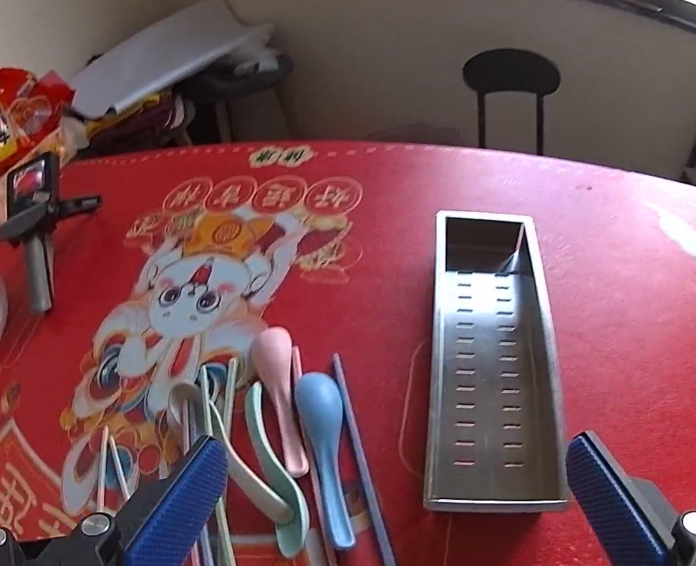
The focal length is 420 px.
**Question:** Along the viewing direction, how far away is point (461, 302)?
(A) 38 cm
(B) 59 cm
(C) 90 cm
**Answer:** A

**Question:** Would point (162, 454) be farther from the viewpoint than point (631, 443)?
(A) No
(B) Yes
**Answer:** B

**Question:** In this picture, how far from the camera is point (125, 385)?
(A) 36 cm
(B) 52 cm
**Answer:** A

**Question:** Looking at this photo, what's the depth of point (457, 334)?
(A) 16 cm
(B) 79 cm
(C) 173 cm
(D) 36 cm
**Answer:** D

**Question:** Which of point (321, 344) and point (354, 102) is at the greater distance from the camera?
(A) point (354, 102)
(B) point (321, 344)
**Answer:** A

